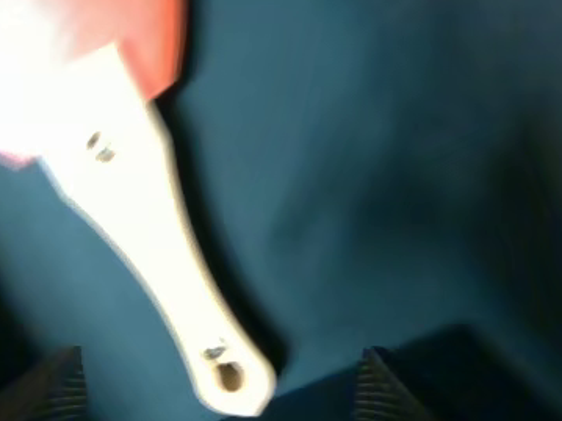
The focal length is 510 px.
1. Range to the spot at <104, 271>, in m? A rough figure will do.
0.18 m
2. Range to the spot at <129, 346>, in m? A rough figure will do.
0.18 m
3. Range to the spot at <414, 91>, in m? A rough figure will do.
0.17 m
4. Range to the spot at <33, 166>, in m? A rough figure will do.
0.16 m
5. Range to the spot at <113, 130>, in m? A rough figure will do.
0.14 m
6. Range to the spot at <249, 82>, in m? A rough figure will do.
0.16 m
